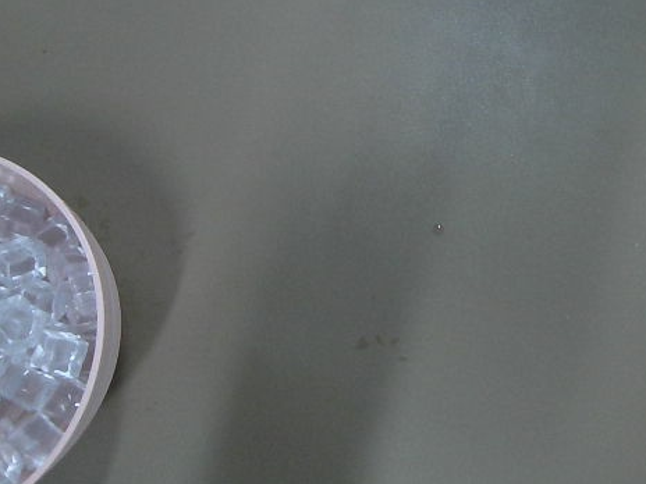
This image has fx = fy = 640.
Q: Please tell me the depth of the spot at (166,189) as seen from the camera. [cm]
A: approximately 43.8 cm
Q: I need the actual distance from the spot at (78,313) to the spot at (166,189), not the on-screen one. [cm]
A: approximately 10.4 cm
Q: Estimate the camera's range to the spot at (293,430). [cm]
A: approximately 40.7 cm
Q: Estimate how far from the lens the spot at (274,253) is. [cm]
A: approximately 42.4 cm
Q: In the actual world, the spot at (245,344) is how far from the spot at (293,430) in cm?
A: approximately 6.1 cm
